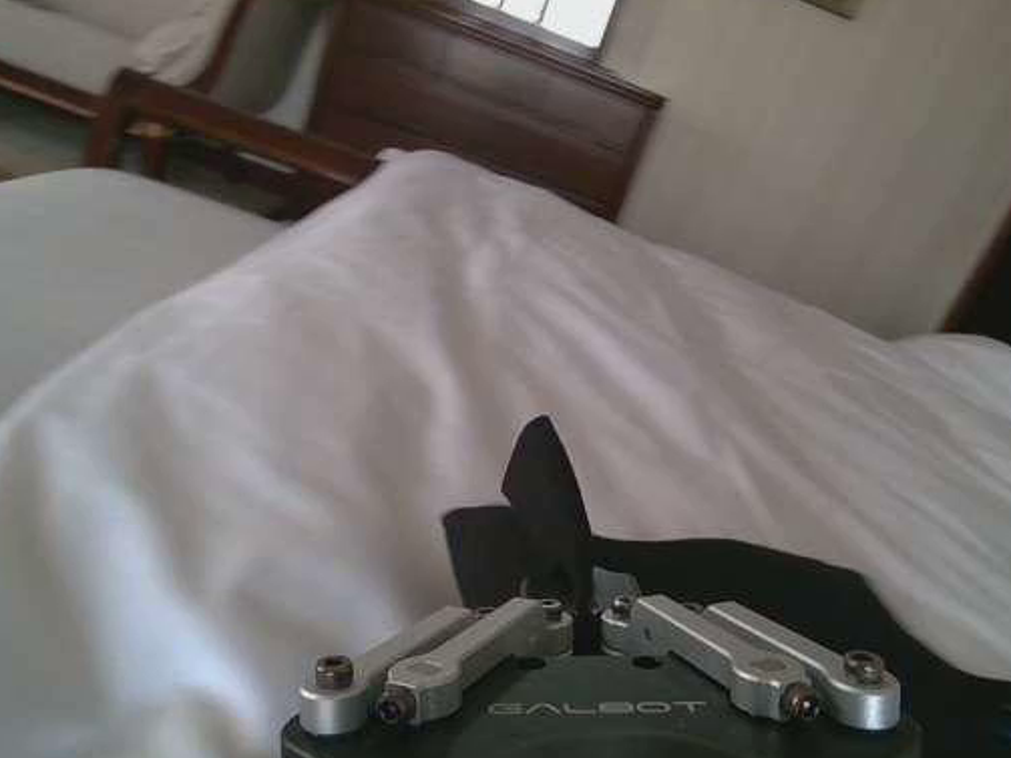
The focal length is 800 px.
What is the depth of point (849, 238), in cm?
333.0
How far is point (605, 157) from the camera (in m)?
2.761
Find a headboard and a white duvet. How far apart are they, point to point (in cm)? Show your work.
Headboard: pixel (417, 73), depth ≈ 267.1 cm
White duvet: pixel (121, 576), depth ≈ 26.9 cm
Gap across the image ≈ 121.2 cm
Depth gap = 267.1 - 26.9 = 240.2 cm
Straight-line distance = √(gap across the image² + depth gap²) = √(121.2² + 240.2²) = 269.0 cm
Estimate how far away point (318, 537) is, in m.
0.315
